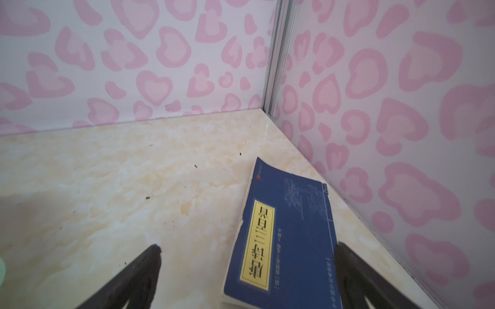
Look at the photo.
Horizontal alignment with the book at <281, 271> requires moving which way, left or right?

right

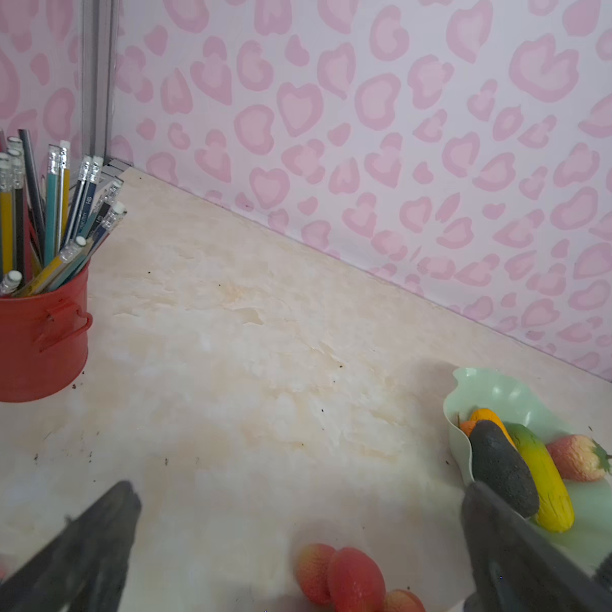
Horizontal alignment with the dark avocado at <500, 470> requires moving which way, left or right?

right

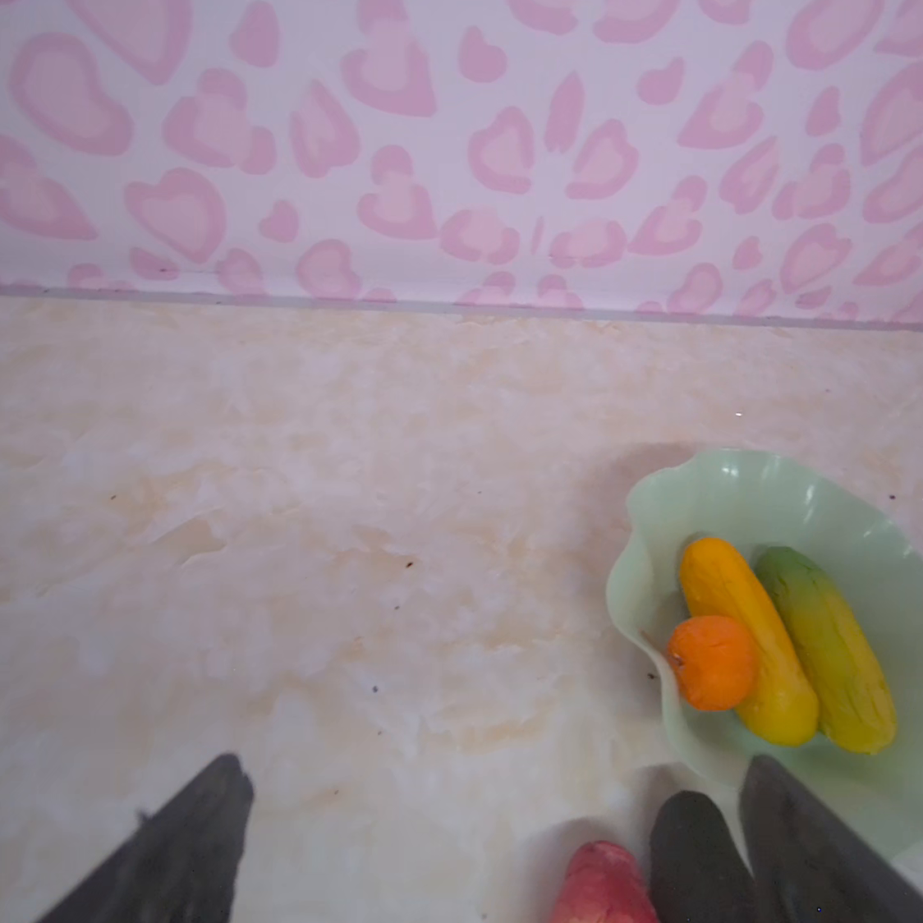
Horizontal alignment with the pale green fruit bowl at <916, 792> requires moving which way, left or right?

right

